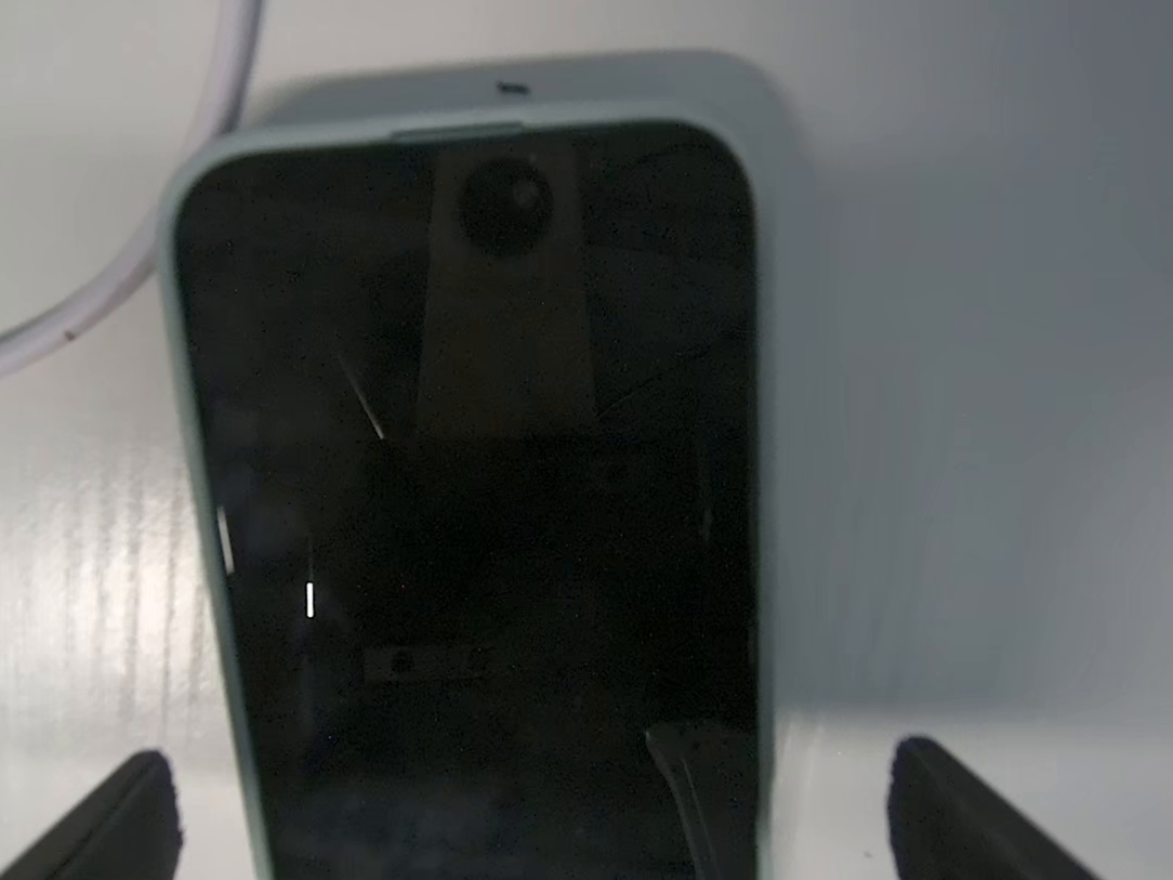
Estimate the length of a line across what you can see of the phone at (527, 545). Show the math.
Actual size ≈ 7.3 cm
Edges: (208, 552), (758, 541)
Apparent size = sqrt((758 - 208)^2 + (552 - 541)^2) = 550 px
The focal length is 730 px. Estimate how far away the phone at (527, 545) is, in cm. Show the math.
Distance from the camera = focal length * actual size / apparent size = 730 * 7.3 / 550 = 9.7 cm
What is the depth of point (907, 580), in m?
0.11
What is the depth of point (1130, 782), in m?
0.12
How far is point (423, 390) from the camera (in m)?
0.09
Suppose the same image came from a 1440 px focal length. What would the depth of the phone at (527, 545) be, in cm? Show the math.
Distance from the camera = focal length * actual size / apparent size = 1440 * 7.3 / 550 = 19.1 cm
